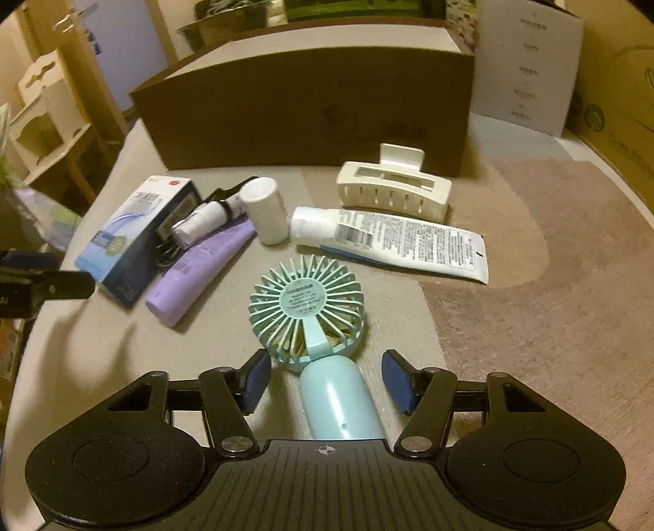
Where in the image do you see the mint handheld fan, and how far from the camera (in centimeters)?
[314, 322], 13.5 centimeters

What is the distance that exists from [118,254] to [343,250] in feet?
0.56

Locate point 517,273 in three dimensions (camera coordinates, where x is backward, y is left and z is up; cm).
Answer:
(-18.7, -13.6, 0.7)

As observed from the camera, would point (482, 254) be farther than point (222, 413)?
Yes

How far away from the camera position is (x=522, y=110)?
0.29 meters

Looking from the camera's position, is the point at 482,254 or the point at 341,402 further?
the point at 482,254

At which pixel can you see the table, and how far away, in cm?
[102, 367], 18.6 cm

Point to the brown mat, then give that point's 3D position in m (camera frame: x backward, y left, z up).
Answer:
[551, 306], at (-0.168, -0.154, -0.017)

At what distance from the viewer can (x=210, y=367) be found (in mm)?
179

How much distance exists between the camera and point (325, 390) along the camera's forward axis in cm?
11.8

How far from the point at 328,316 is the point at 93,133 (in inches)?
66.07

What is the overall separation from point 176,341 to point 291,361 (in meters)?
0.10

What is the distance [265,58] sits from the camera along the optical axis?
194mm

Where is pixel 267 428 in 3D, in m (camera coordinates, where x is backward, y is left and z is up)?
(-0.154, 0.033, -0.081)

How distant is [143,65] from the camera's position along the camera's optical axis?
6.115ft

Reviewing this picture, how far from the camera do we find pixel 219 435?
0.06 metres

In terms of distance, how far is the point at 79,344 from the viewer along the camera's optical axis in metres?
0.20

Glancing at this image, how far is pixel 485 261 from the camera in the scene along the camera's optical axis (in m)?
0.20

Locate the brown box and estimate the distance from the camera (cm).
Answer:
(307, 110), 23.2 cm

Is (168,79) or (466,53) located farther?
(168,79)

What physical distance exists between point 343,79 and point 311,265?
159mm
